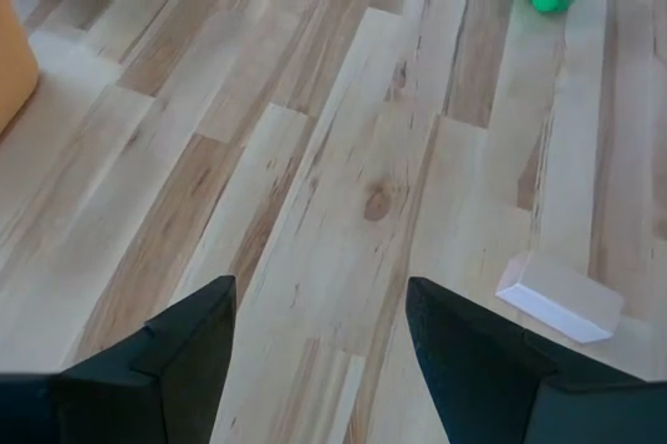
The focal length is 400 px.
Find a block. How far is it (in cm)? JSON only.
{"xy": [544, 287], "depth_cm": 24.7}
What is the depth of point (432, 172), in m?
0.312
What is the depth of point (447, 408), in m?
0.086
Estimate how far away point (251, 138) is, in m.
0.318
